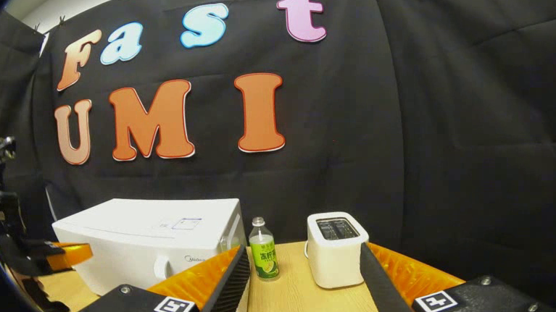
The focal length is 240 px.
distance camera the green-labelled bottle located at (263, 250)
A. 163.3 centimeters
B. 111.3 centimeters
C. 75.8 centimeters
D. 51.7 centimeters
D. 51.7 centimeters
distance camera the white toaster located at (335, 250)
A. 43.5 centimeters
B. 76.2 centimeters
A. 43.5 centimeters
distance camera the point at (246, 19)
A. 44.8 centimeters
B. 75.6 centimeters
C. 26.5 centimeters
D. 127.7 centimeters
B. 75.6 centimeters
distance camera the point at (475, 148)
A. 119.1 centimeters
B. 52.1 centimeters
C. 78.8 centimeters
B. 52.1 centimeters
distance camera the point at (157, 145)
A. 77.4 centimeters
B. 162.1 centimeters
A. 77.4 centimeters
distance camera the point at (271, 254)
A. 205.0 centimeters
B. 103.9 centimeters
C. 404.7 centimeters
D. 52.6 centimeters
D. 52.6 centimeters
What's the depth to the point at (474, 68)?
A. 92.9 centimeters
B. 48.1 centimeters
B. 48.1 centimeters
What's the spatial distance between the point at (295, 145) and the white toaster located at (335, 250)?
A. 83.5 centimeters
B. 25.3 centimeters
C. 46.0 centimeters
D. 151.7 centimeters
C. 46.0 centimeters
